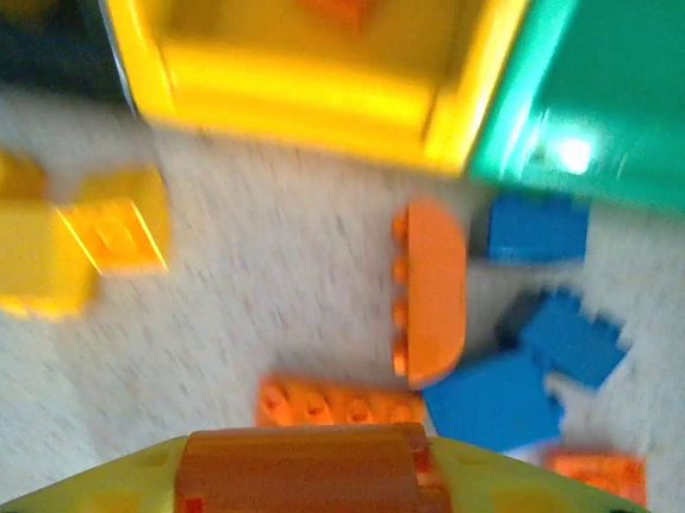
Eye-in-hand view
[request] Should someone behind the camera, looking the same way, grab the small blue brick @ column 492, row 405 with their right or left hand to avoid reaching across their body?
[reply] Right
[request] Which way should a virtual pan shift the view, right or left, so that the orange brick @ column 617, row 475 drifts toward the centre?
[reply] Right
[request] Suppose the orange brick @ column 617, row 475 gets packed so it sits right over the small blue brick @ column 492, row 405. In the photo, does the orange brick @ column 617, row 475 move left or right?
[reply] Left
